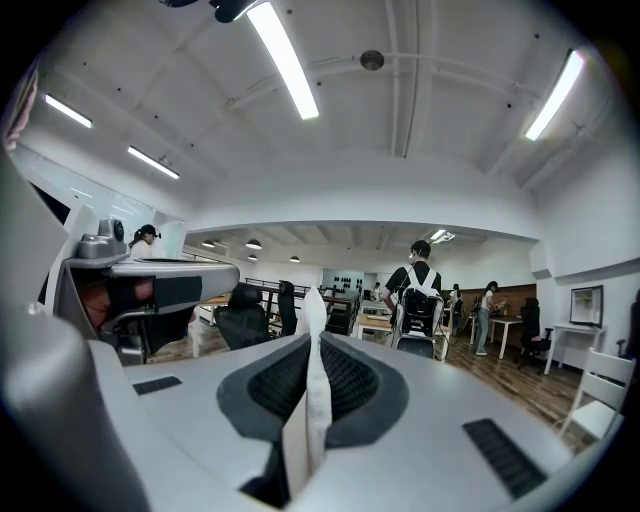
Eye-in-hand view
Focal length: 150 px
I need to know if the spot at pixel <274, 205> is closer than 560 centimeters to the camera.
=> Yes
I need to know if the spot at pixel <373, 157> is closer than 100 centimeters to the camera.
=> No
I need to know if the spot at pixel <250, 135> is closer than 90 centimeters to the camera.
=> No
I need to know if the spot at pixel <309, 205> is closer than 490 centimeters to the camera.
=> Yes
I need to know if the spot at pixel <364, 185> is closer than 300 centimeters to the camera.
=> Yes
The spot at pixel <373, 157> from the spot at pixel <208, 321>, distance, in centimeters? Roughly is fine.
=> 419 centimeters
